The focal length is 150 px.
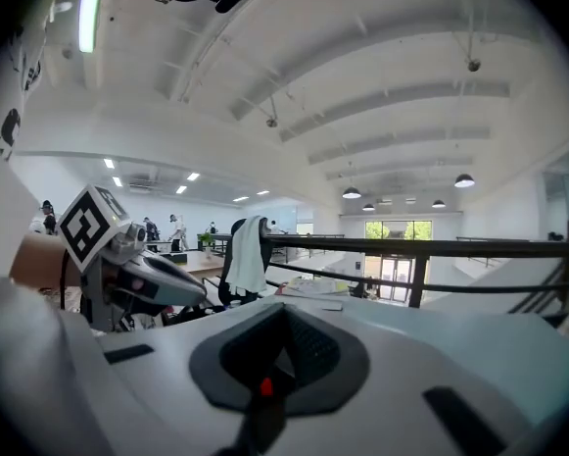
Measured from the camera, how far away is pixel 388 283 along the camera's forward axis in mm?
731

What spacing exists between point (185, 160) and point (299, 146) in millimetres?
3442

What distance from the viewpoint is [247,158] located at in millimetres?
3447

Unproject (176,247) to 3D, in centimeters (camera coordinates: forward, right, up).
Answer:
(413.7, -343.9, -59.9)

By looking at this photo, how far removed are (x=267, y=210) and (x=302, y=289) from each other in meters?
6.208

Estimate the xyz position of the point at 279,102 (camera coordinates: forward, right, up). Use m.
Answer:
(2.716, -0.121, 2.751)

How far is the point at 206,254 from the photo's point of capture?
1.694 metres

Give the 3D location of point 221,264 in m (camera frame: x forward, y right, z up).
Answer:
(1.386, -0.622, -0.356)

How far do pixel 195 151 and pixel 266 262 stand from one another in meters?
2.875

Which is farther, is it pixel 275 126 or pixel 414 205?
pixel 414 205

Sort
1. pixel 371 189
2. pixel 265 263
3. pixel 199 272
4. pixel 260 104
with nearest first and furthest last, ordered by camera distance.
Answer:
pixel 265 263
pixel 199 272
pixel 260 104
pixel 371 189

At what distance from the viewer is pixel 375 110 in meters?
2.600

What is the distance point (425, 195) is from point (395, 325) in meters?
7.257

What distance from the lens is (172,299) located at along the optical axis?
0.513 feet

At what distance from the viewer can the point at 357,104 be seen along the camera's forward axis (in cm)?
256.0

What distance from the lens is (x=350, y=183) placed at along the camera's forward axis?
20.919 ft

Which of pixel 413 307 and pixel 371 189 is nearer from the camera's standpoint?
pixel 413 307

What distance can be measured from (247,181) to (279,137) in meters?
1.789

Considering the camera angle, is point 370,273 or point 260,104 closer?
point 260,104

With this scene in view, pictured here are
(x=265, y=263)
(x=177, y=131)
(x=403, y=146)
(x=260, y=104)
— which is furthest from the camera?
(x=403, y=146)

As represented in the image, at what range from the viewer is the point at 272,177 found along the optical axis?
4.035m

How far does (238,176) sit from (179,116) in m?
1.793

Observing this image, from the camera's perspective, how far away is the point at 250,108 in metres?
2.636
